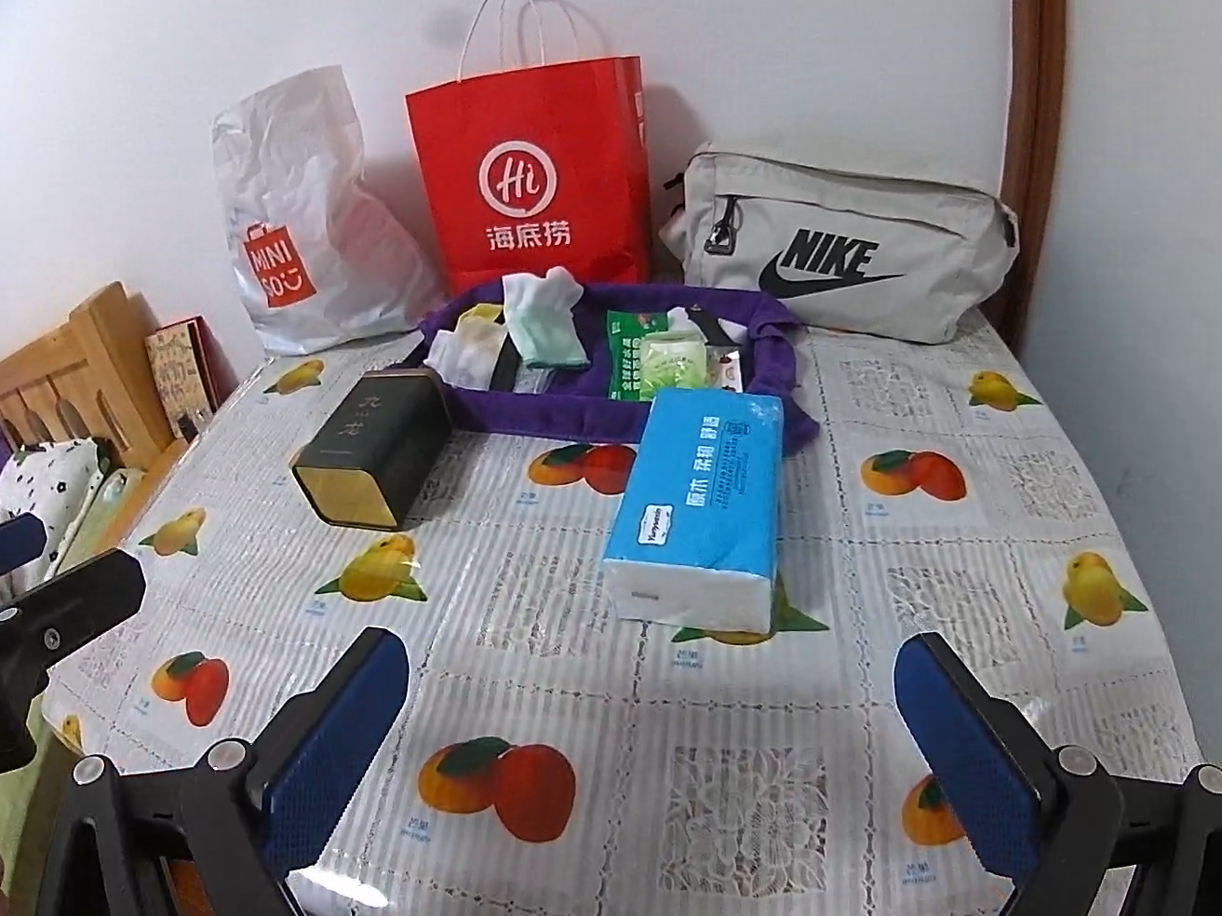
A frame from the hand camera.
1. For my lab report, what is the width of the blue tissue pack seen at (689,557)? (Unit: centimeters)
8.6cm
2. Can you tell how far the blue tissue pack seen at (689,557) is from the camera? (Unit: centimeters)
28.5cm
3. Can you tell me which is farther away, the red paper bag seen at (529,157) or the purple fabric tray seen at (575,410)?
the red paper bag
